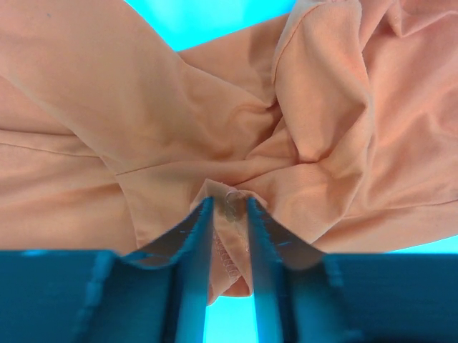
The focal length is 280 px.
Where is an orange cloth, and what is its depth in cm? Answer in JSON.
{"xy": [318, 111], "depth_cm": 15.6}
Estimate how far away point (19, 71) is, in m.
0.153
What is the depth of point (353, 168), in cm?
15.6
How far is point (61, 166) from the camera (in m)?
0.175
